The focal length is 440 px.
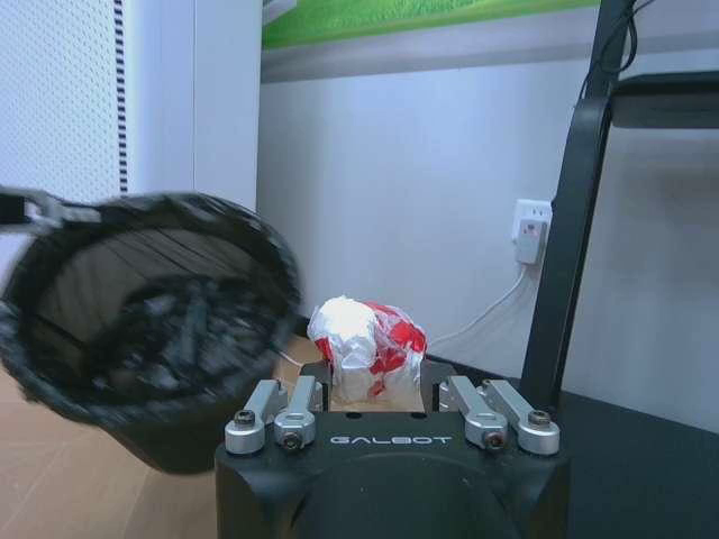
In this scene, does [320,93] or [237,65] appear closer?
[237,65]

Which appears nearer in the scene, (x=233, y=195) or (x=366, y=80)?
(x=233, y=195)

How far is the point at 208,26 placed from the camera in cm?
76.2

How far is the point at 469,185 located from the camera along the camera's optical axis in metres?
0.925

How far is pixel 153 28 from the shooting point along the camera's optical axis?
2.238 feet

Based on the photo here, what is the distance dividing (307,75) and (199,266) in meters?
0.816

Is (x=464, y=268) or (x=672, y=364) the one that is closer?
(x=672, y=364)

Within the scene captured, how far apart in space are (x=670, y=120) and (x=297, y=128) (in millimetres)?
820

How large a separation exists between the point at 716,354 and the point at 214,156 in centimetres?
94.5

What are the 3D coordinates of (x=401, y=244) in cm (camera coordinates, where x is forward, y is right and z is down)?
(103.5, 11.4, -6.8)

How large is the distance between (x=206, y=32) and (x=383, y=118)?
0.417 meters

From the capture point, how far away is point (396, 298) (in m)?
1.062

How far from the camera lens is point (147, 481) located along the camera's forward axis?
2.101ft

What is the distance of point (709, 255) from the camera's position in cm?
71.6

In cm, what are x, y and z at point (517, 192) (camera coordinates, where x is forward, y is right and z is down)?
(87.2, 32.7, -16.1)

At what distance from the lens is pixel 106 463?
0.669 meters

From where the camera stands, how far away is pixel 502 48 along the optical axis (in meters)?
0.849

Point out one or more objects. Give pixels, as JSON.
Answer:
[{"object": "crumpled red-and-white scrap", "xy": [366, 345]}]
